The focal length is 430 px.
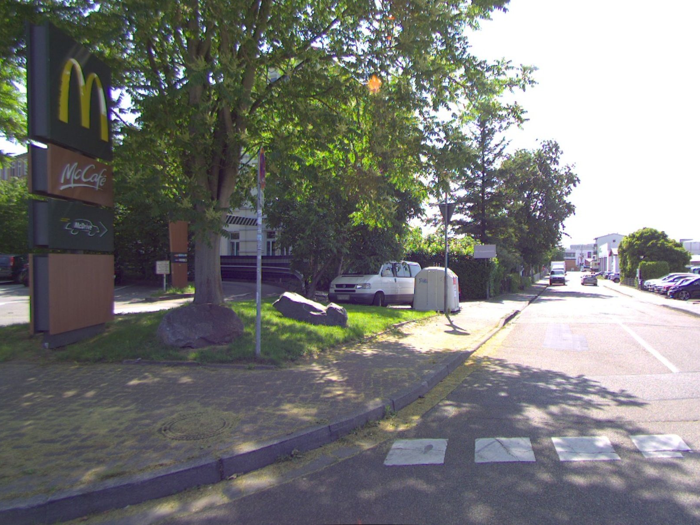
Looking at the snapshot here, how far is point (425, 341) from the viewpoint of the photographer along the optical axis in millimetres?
8565

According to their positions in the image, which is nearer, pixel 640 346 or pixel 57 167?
pixel 57 167

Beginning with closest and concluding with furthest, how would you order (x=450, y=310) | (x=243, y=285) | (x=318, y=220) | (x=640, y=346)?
(x=640, y=346) → (x=450, y=310) → (x=318, y=220) → (x=243, y=285)

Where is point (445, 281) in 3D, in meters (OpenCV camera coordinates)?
(3.30, 0.61, 14.71)

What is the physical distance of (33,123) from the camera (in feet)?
20.1

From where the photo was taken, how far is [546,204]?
3882 cm

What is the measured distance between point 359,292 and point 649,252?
139 feet

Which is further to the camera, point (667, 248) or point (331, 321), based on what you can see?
point (667, 248)

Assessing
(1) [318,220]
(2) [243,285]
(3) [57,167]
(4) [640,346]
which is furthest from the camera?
(2) [243,285]

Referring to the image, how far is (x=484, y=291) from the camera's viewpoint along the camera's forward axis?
2375cm

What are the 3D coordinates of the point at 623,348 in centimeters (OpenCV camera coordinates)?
(538, 163, 818)

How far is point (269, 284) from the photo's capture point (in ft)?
67.4

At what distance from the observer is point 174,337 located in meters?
6.39

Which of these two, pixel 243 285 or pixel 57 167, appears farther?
pixel 243 285

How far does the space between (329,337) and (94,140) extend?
4961mm

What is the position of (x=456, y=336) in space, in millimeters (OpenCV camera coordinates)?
(2394, 1577, 9489)

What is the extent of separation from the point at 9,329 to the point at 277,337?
13.2ft

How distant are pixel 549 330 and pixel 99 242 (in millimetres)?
9869

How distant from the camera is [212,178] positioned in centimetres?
902

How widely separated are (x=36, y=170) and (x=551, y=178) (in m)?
40.0

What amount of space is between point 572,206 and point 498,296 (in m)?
20.5

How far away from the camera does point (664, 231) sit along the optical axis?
1752 inches

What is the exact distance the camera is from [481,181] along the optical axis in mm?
33951
